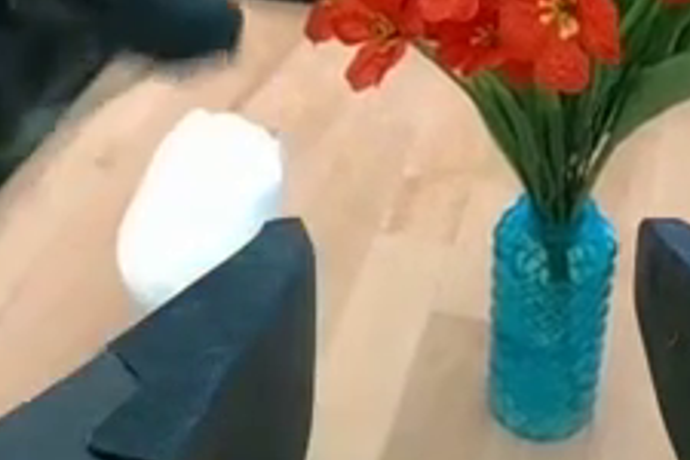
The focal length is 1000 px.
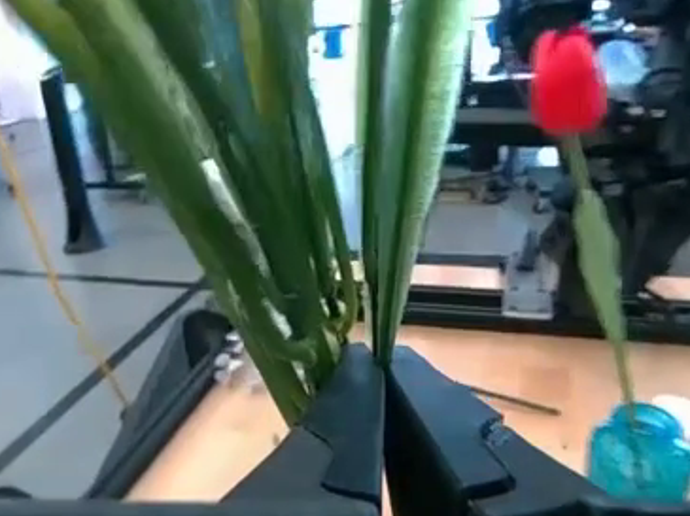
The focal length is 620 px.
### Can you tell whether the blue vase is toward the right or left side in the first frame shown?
right

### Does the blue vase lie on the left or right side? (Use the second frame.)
right

